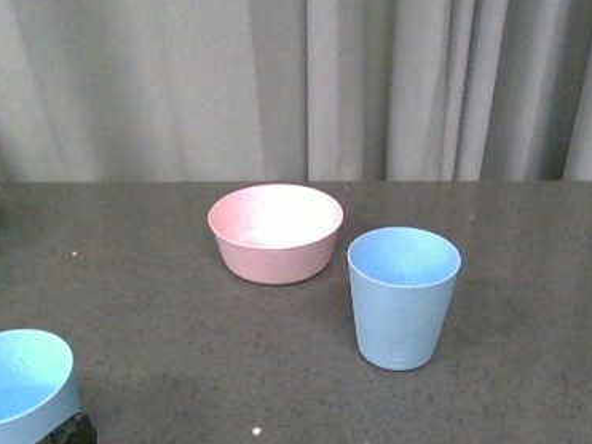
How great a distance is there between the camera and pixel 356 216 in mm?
678

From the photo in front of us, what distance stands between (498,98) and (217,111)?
311 mm

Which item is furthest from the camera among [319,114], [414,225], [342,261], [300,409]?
[319,114]

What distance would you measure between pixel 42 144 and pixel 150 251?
0.229 m

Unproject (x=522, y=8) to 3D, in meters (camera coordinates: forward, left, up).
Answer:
(0.664, -0.230, 0.215)

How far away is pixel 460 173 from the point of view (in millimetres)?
750

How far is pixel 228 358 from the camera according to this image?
47.1 centimetres

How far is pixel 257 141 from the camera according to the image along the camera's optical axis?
0.729 meters

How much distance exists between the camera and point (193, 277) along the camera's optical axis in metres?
0.574

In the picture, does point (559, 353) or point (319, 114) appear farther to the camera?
point (319, 114)

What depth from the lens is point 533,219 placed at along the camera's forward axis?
2.187ft

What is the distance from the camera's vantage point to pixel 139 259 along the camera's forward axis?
604mm

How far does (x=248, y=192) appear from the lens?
625mm

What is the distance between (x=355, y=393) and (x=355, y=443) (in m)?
0.046

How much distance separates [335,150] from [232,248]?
0.232 m

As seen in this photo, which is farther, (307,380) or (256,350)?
(256,350)

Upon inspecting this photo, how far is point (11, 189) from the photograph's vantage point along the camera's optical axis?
752 mm

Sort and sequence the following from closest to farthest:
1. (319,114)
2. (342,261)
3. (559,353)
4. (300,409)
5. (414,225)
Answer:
(300,409) < (559,353) < (342,261) < (414,225) < (319,114)

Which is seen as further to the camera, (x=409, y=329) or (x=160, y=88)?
(x=160, y=88)

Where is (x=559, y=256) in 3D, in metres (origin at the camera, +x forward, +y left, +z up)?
(0.598, -0.250, -0.033)

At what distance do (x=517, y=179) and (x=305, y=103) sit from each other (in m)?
0.268

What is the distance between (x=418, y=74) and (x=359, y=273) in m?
0.331

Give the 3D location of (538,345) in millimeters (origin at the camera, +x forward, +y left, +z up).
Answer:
(479, -187, -95)
